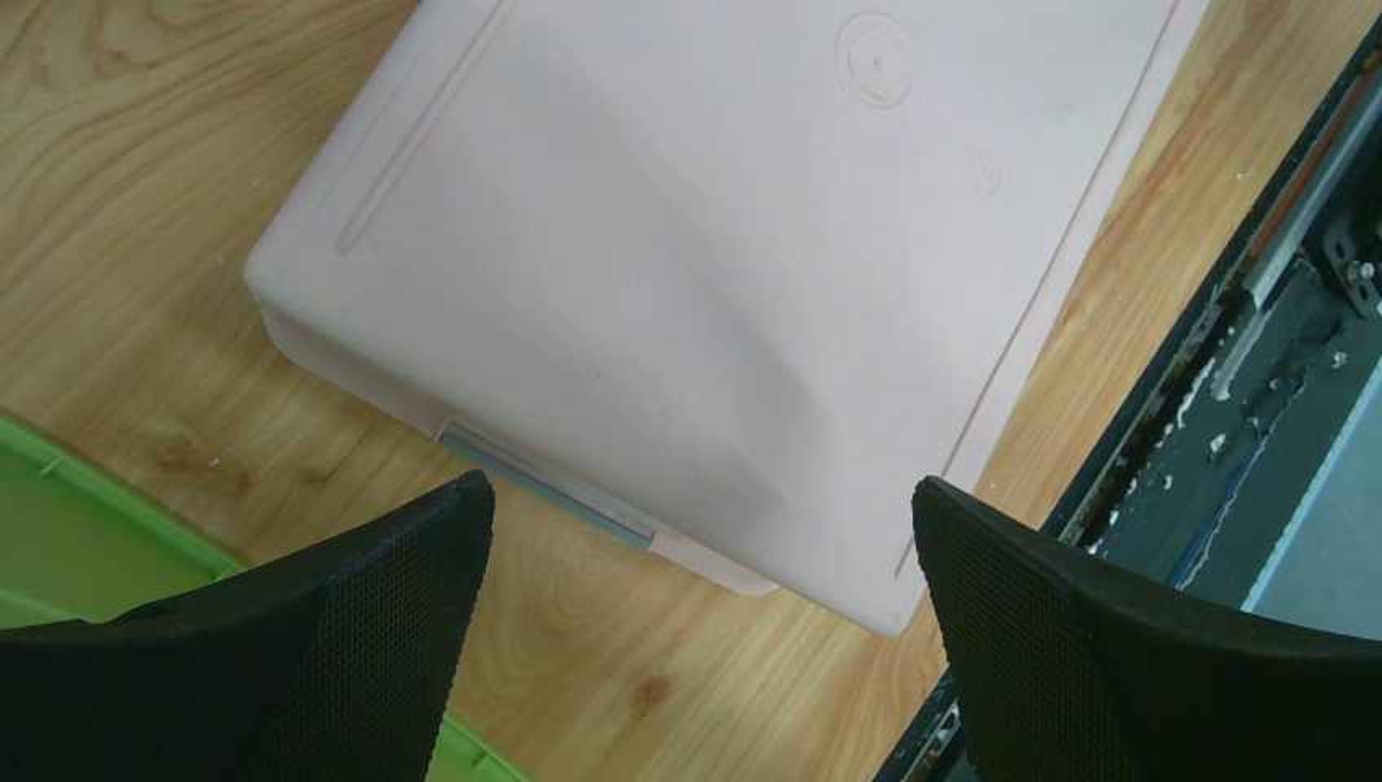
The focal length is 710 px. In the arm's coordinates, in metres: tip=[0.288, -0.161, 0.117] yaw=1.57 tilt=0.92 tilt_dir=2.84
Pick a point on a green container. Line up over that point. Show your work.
Green container: pixel (103, 554)
Going straight down, the gripper lands at: (663, 472)
Error right in the picture ≈ -0.131 m
Error up in the picture ≈ -0.023 m
Picture right, in the arm's axes = (cos(yaw), sin(yaw)) = (cos(1.57), sin(1.57)) = (0.001, 1.000)
Picture up, in the arm's axes = (-sin(yaw), cos(yaw)) = (-1.000, 0.001)
Move = error right × picture right + error up × picture up = -0.131 × (0.001, 1.000) + (-0.023) × (-1.000, 0.001) = (0.023, -0.131) m
New position = tip + move = (0.288, -0.161) + (0.023, -0.131) = (0.311, -0.292) m
Length of the move = √(0.023² + (-0.131)²) = 0.133 m
Lined up already (within 0.02 m)? 0.133 ≥ 0.02, so no
